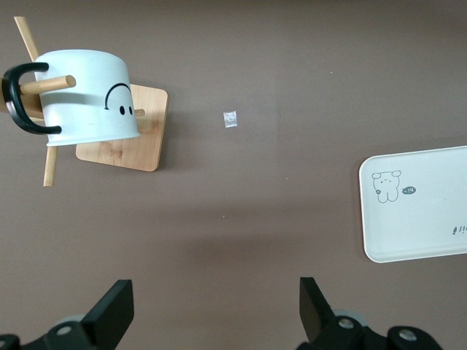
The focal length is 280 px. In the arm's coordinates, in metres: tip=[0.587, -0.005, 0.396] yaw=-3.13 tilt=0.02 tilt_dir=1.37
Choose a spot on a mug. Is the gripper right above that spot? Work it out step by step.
Mug: at (93, 111)
Spot straight below the gripper: (231, 188)
Error right in the picture ≈ -0.127 m
Error up in the picture ≈ 0.117 m
Picture right, in the arm's axes = (cos(yaw), sin(yaw)) = (cos(-3.13), sin(-3.13)) = (-1.000, -0.012)
Picture up, in the arm's axes = (-sin(yaw), cos(yaw)) = (0.012, -1.000)
Move = error right * picture right + error up * picture up = -0.127 * (-1.000, -0.012) + 0.117 * (0.012, -1.000) = (0.128, -0.115) m
Target = tip + move = (0.587, -0.005) + (0.128, -0.115) = (0.715, -0.120) m
Distance to move = sqrt(0.128^2 + (-0.115)^2) = 0.172 m
Lined up (within 0.02 m)? 0.172 >= 0.02, so no
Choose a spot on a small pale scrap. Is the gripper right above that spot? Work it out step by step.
Small pale scrap: at (229, 116)
Spot straight below the gripper: (231, 188)
Error right in the picture ≈ -0.001 m
Error up in the picture ≈ 0.142 m
Picture right, in the arm's axes = (cos(yaw), sin(yaw)) = (cos(-3.13), sin(-3.13)) = (-1.000, -0.012)
Picture up, in the arm's axes = (-sin(yaw), cos(yaw)) = (0.012, -1.000)
Move = error right * picture right + error up * picture up = -0.001 * (-1.000, -0.012) + 0.142 * (0.012, -1.000) = (0.003, -0.142) m
Target = tip + move = (0.587, -0.005) + (0.003, -0.142) = (0.590, -0.147) m
Distance to move = sqrt(0.003^2 + (-0.142)^2) = 0.142 m
Lined up (within 0.02 m)? 0.142 >= 0.02, so no
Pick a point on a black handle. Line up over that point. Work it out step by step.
Black handle: at (22, 123)
Spot straight below the gripper: (231, 188)
Error right in the picture ≈ -0.173 m
Error up in the picture ≈ 0.104 m
Picture right, in the arm's axes = (cos(yaw), sin(yaw)) = (cos(-3.13), sin(-3.13)) = (-1.000, -0.012)
Picture up, in the arm's axes = (-sin(yaw), cos(yaw)) = (0.012, -1.000)
Move = error right * picture right + error up * picture up = -0.173 * (-1.000, -0.012) + 0.104 * (0.012, -1.000) = (0.174, -0.102) m
Target = tip + move = (0.587, -0.005) + (0.174, -0.102) = (0.761, -0.107) m
Distance to move = sqrt(0.174^2 + (-0.102)^2) = 0.202 m
Already lined up (within 0.02 m)? 0.202 >= 0.02, so no
